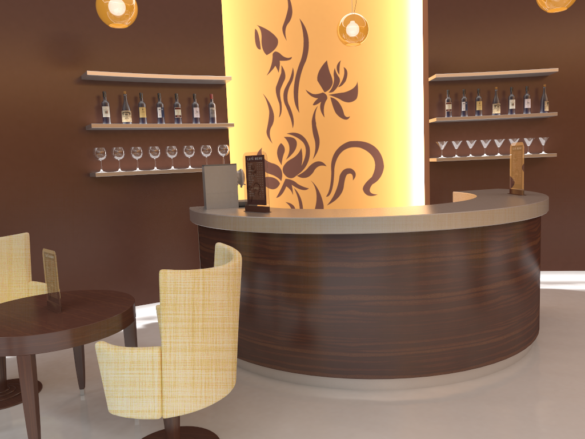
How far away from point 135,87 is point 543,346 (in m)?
4.12

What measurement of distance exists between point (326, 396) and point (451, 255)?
1.15m

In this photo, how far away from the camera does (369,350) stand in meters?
3.09

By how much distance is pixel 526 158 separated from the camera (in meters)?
5.57

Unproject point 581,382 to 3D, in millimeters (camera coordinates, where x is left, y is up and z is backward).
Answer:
(-1802, -1012, -3154)

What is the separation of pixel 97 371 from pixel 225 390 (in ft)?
5.53

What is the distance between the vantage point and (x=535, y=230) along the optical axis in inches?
139

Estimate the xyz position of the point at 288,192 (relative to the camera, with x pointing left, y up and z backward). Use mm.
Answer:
(45, 329, -6143)

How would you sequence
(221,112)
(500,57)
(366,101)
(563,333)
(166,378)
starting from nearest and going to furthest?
(166,378) < (563,333) < (221,112) < (500,57) < (366,101)

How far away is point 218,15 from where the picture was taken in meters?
5.03

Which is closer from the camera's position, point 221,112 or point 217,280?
point 217,280

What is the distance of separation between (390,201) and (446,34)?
2.03 m

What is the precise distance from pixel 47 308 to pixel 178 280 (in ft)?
3.87

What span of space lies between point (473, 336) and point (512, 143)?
176 centimetres

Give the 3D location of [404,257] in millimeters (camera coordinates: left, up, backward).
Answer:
(-667, -227, -3024)

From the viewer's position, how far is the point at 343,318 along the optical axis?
3098 millimetres

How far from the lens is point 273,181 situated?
610 cm

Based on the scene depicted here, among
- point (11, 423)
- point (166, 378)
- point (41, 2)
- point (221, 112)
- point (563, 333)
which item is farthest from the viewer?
point (221, 112)

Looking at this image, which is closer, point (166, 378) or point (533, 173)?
point (166, 378)

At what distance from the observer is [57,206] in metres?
4.48

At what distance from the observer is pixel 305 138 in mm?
6108

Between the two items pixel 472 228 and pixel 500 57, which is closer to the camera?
pixel 472 228

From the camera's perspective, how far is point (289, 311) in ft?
10.5
